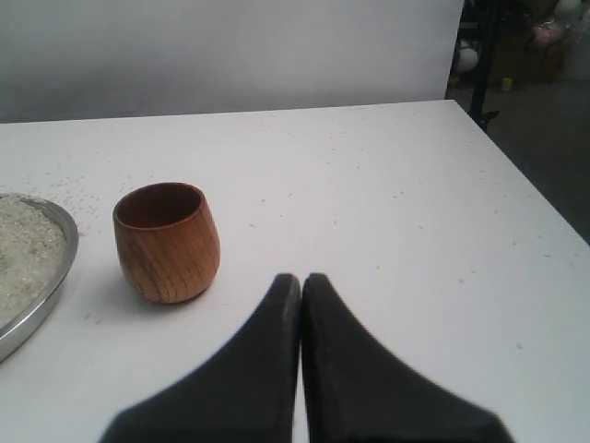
**Question:** If the wooden cup tows the rice behind it, which way is the pair heading in the image, left or right?
**Answer:** right

**Question:** If the image were flipped vertically, which would be further left, the wooden cup or the rice?
**Answer:** the rice

